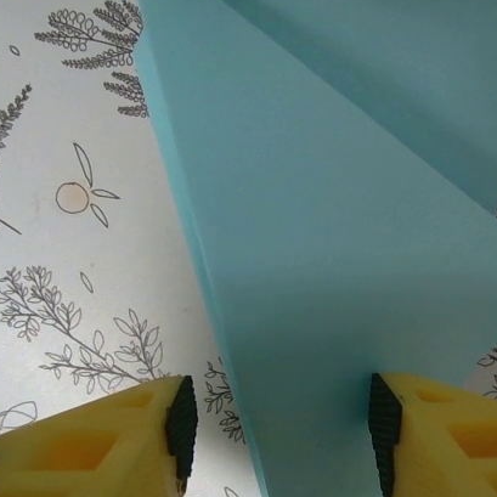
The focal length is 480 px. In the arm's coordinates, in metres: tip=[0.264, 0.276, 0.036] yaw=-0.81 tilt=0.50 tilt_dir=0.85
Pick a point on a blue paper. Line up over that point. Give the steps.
Blue paper: at (349, 265)
Spot straight below the gripper: (286, 373)
Gap right in the picture ~ 0.016 m
Gap up in the picture ~ 0.025 m
Picture right, in the arm's axes = (cos(yaw), sin(yaw)) = (cos(-0.81), sin(-0.81)) = (0.689, -0.724)
Picture up, in the arm's axes = (-sin(yaw), cos(yaw)) = (0.724, 0.689)
Move = gap right * picture right + gap up * picture up = 0.016 * (0.689, -0.724) + 0.025 * (0.724, 0.689) = (0.029, 0.006) m
Target = tip + move = (0.264, 0.276) + (0.029, 0.006) = (0.293, 0.282) m
Length of the move = sqrt(0.029**2 + 0.006**2) = 0.030 m
Lined up already (within 0.02 m)? 0.030 >= 0.02, so no
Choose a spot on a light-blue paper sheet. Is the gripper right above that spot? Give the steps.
Light-blue paper sheet: at (349, 106)
Spot straight below the gripper: (286, 373)
Gap right in the picture ~ 0.016 m
Gap up in the picture ~ 0.061 m
Picture right, in the arm's axes = (cos(yaw), sin(yaw)) = (cos(-0.81), sin(-0.81)) = (0.689, -0.724)
Picture up, in the arm's axes = (-sin(yaw), cos(yaw)) = (0.724, 0.689)
Move = gap right * picture right + gap up * picture up = 0.016 * (0.689, -0.724) + 0.061 * (0.724, 0.689) = (0.055, 0.030) m
Target = tip + move = (0.264, 0.276) + (0.055, 0.030) = (0.319, 0.306) m
Length of the move = sqrt(0.055**2 + 0.030**2) = 0.063 m
Lined up (within 0.02 m)? 0.063 >= 0.02, so no
